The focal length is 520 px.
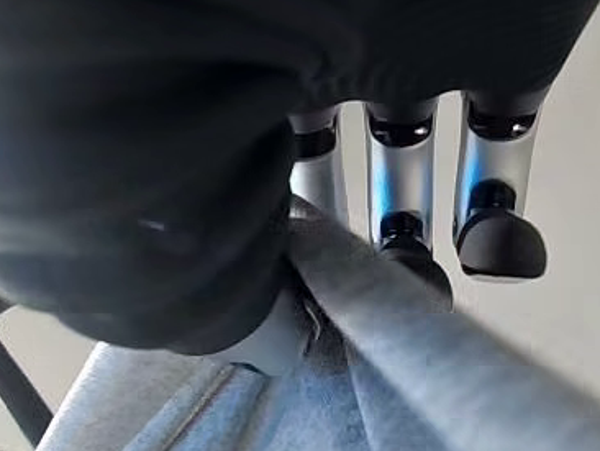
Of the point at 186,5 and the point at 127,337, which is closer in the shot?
the point at 186,5

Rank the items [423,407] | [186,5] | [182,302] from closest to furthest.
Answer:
[186,5] → [182,302] → [423,407]

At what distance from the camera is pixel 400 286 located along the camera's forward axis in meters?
0.11

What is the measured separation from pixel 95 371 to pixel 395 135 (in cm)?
9.7

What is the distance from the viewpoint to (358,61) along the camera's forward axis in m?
0.08

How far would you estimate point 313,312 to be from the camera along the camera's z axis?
0.376 ft

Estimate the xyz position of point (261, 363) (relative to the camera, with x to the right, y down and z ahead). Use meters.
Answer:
(-0.008, 0.029, 0.109)

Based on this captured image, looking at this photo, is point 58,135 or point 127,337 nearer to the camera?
point 58,135

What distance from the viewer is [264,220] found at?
77 mm

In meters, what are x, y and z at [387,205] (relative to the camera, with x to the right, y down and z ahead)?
(0.027, -0.006, 0.157)

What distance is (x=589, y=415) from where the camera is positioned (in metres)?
0.10

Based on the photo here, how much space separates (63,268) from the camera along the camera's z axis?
70 mm

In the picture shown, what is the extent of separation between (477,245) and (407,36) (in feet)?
0.26

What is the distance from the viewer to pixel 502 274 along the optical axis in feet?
0.45

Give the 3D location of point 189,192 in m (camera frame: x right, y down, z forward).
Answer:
(-0.013, -0.004, 0.065)

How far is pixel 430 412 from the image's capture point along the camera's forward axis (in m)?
0.10

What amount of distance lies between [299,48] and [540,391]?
8.4 cm

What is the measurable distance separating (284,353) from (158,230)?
5.4 cm

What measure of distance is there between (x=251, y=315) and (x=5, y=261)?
0.04m

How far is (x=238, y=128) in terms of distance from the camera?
0.07 m

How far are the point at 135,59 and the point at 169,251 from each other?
25 mm

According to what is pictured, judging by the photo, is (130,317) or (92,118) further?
(130,317)

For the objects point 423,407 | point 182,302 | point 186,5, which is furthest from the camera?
point 423,407
